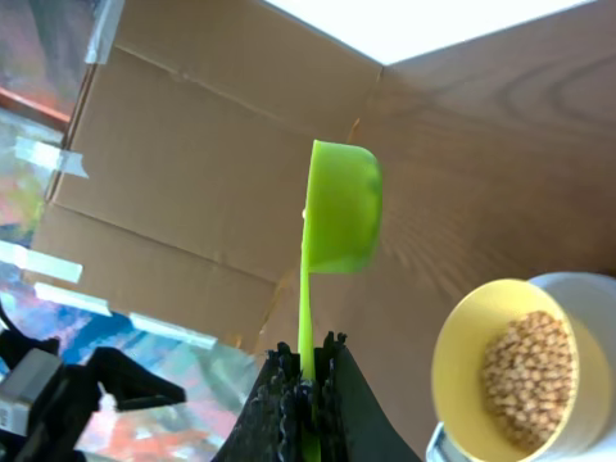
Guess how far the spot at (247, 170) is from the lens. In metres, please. 1.000
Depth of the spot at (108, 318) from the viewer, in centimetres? 104.6
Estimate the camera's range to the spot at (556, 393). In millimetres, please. 269
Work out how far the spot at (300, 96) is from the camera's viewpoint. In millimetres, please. 974
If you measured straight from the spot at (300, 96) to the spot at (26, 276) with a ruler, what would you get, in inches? 31.0
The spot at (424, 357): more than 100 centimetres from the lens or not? no
